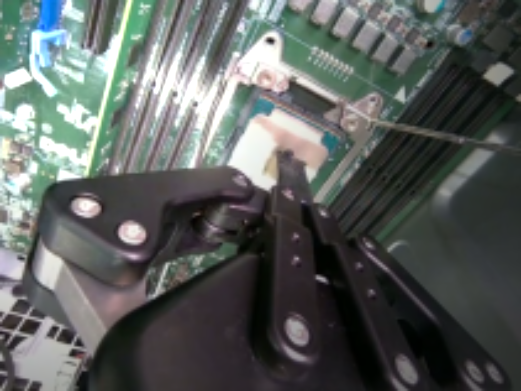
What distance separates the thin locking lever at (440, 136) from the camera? 0.114 m
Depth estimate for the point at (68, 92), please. 0.153 m
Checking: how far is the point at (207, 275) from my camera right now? 0.076 m
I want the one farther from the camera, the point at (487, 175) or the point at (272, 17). The point at (487, 175)
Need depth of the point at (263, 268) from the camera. 0.084 m
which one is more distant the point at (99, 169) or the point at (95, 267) The point at (99, 169)
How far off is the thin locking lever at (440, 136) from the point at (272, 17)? 0.082 m
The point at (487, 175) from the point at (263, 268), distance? 0.143 m
